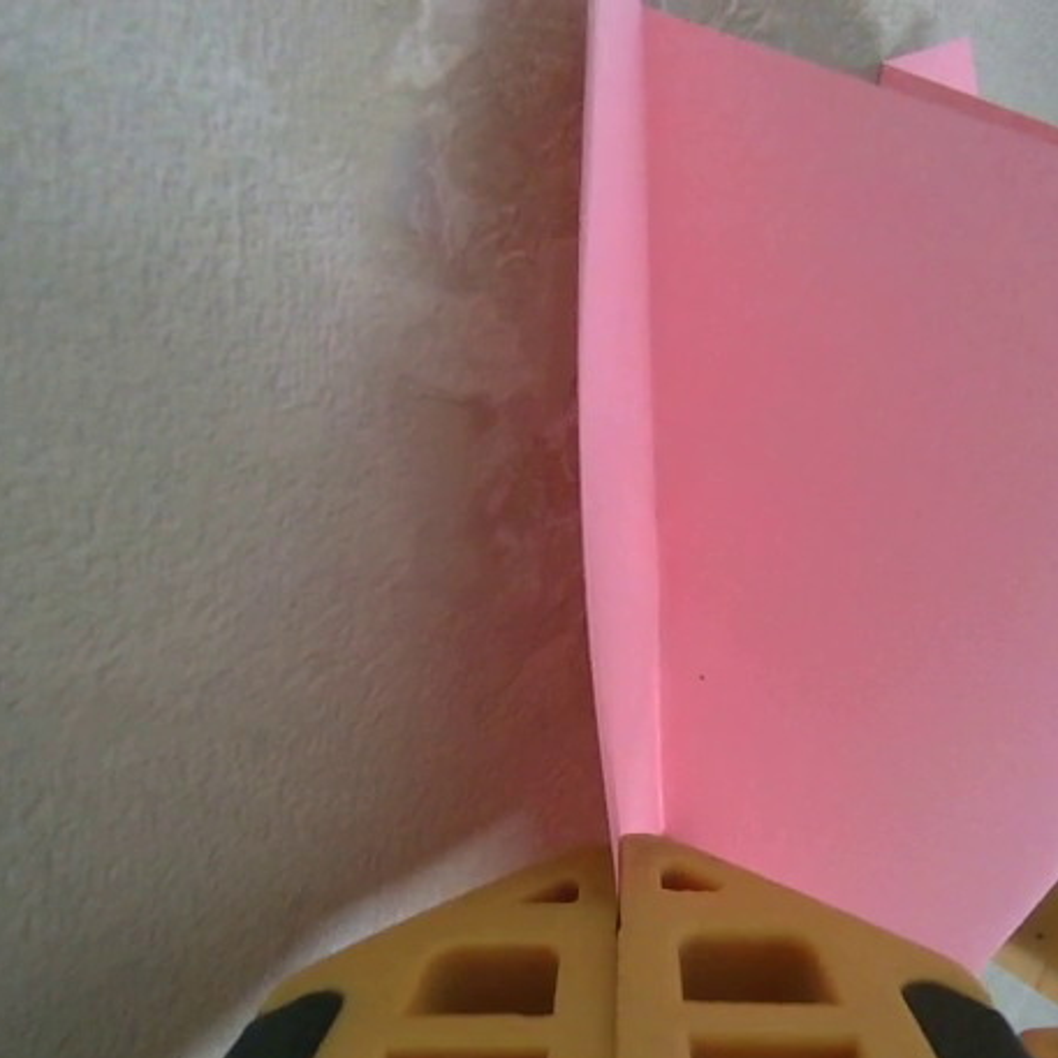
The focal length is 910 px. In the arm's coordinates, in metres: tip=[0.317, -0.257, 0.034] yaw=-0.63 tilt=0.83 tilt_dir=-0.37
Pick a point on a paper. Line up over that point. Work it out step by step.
Paper: pixel (994, 457)
Spot straight below the gripper: (503, 813)
Gap right in the picture ≈ 0.051 m
Gap up in the picture ≈ 0.041 m
Picture right, in the arm's axes = (cos(yaw), sin(yaw)) = (cos(-0.63), sin(-0.63)) = (0.808, -0.589)
Picture up, in the arm's axes = (-sin(yaw), cos(yaw)) = (0.589, 0.808)
Move = gap right × picture right + gap up × picture up = 0.051 × (0.808, -0.589) + 0.041 × (0.589, 0.808) = (0.065, 0.003) m
Target = tip + move = (0.317, -0.257) + (0.065, 0.003) = (0.382, -0.254) m
Length of the move = √(0.065² + 0.003²) = 0.065 m
Lined up already (within 0.02 m)? 0.065 ≥ 0.02, so no
